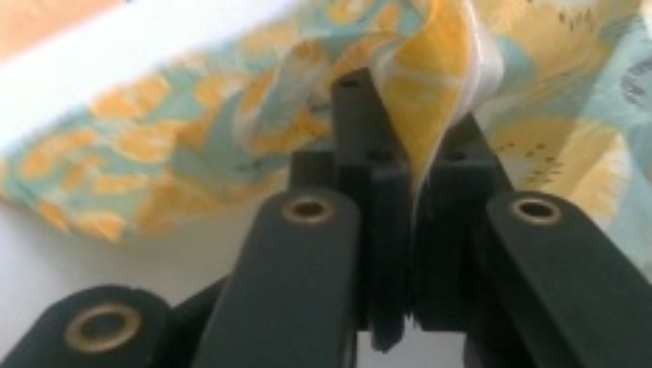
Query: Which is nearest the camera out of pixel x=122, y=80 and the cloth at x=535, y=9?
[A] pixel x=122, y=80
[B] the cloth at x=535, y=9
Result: [B] the cloth at x=535, y=9
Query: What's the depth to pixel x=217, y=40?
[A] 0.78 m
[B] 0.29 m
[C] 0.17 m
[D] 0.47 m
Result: [D] 0.47 m
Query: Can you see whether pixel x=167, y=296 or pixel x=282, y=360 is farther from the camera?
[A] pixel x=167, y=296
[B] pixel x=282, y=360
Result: [A] pixel x=167, y=296
